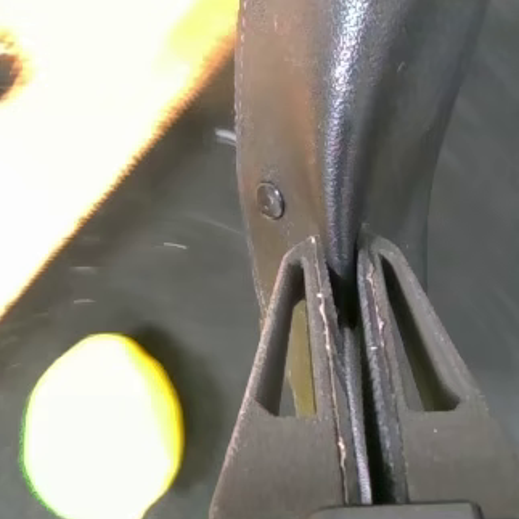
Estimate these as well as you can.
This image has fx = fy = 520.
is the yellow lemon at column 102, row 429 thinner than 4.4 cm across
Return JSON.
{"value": false}
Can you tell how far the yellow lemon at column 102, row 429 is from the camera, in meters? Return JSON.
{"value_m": 0.229}
